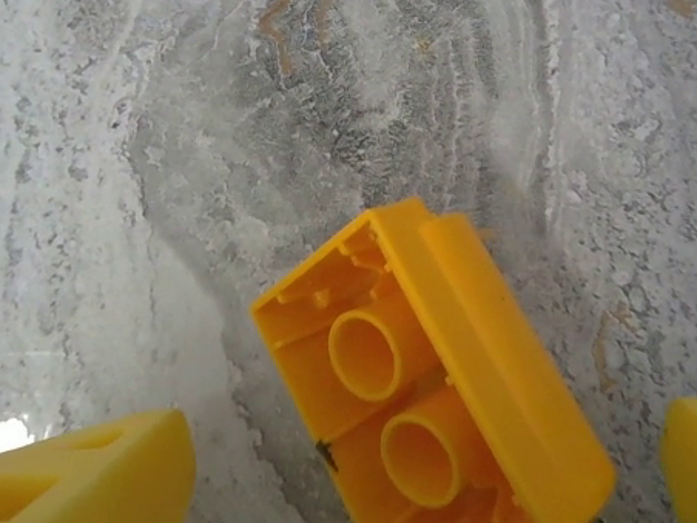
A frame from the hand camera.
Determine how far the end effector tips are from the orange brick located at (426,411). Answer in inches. 0.6
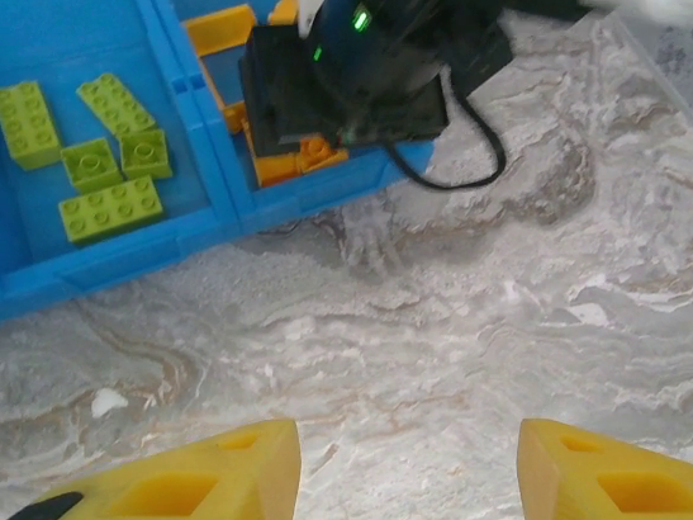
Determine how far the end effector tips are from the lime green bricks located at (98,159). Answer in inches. 14.4
